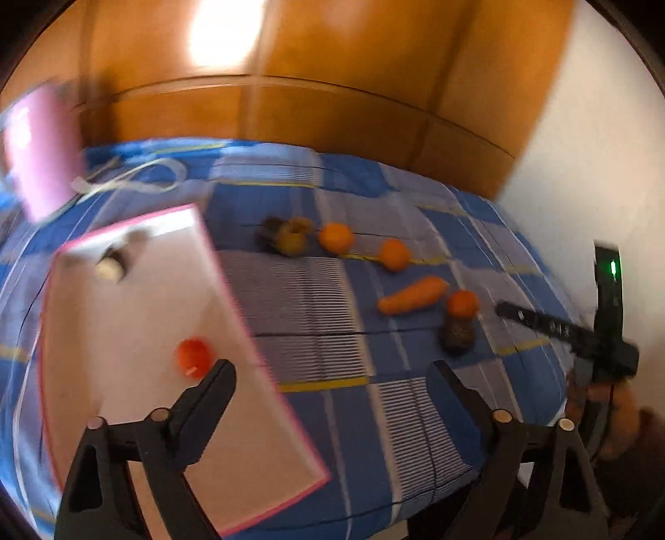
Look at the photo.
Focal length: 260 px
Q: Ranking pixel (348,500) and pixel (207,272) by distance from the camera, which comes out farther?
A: pixel (207,272)
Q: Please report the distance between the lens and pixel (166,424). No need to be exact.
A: roughly 6 centimeters
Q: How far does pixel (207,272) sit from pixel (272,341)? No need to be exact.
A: roughly 10 centimeters
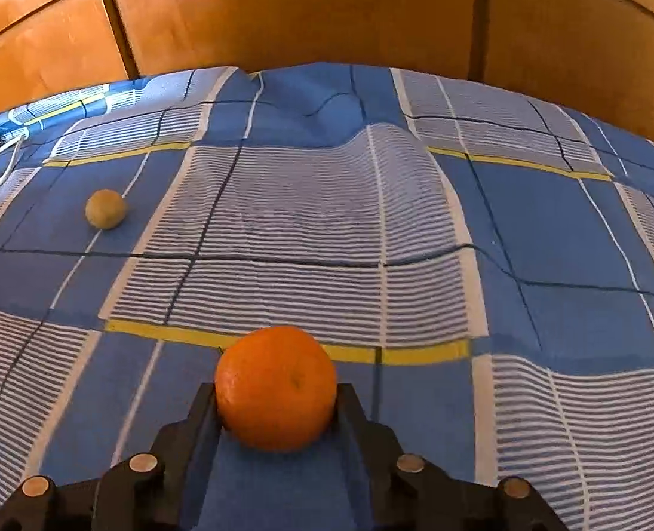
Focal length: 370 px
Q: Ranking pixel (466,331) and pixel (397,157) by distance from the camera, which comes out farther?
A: pixel (397,157)
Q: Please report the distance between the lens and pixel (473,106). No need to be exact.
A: roughly 28 centimeters
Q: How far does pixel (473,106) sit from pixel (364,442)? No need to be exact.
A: roughly 29 centimeters
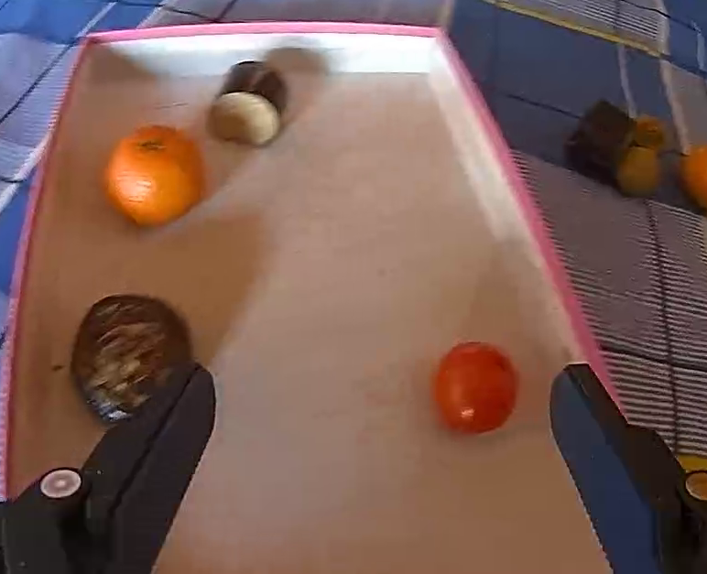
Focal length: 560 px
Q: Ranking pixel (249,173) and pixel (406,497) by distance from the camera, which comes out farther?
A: pixel (249,173)
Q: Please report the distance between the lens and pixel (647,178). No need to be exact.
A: roughly 26 centimeters
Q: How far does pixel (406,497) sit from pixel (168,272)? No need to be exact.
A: roughly 12 centimeters
